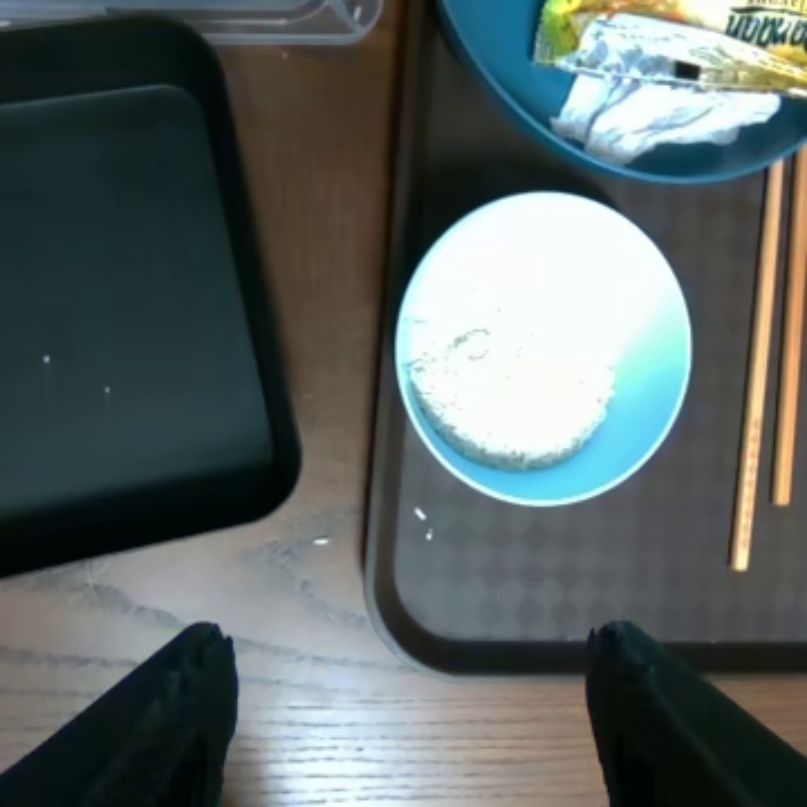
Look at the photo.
If the robot must leave behind whichever item appears nearer the top of the photo, which of the yellow-green wrapper at (713, 34) or the chopsticks at (765, 337) does it take?
Answer: The chopsticks
Suppose the yellow-green wrapper at (713, 34) gets flicked horizontally so it leaves the picture as soon as possible. Does it go left or right?
Answer: Right
If you kept only the pixel columns with index above width / 2, would the yellow-green wrapper at (713, 34) still be visible?
Answer: Yes
Which side of the photo is the light-blue bowl at (545, 337) not on, left or right?
Answer: Left
Which border of the frame, left or right, lies furthest from the chopsticks at (765, 337)?
Answer: Left
If the wrist turned the camera toward the chopsticks at (765, 337), would it be turning left or right?
Answer: Right
